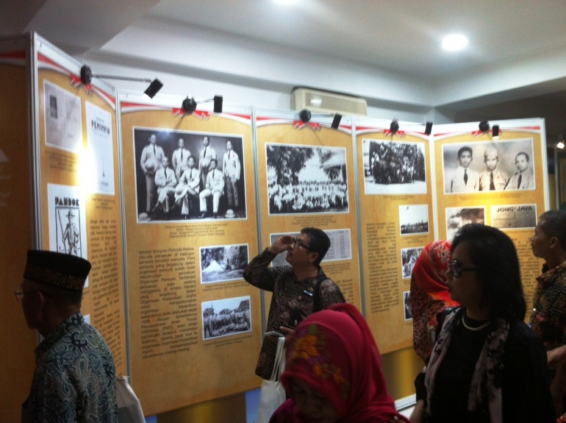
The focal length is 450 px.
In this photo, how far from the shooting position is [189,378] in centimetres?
332

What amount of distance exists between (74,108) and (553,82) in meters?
5.00

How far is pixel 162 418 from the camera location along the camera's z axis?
3.29 meters

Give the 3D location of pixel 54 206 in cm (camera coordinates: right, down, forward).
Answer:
(-112, -3, 222)

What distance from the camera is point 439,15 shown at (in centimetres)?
399

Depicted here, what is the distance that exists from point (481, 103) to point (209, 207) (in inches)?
165

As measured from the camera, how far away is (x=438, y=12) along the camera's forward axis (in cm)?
393

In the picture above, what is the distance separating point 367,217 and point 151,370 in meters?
2.40

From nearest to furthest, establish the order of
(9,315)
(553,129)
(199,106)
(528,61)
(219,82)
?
(9,315), (199,106), (219,82), (528,61), (553,129)

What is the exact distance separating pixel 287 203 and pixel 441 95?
3.16 metres

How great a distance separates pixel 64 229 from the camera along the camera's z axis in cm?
229

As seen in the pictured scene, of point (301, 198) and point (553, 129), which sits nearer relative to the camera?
point (301, 198)

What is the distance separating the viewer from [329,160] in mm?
4215

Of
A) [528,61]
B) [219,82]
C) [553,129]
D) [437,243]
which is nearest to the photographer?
[437,243]

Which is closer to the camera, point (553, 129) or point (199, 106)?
point (199, 106)

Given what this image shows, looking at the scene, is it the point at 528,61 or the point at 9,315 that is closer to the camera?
the point at 9,315

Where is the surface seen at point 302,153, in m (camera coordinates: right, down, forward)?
(0.17, -0.52, 4.05)

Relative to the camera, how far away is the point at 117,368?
2861 mm

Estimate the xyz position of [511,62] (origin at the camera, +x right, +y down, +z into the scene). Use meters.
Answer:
(2.65, -1.73, 5.25)

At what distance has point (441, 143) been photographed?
4992mm

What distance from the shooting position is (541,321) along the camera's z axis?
2271 mm

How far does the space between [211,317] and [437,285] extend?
5.45ft

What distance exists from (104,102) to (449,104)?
14.8ft
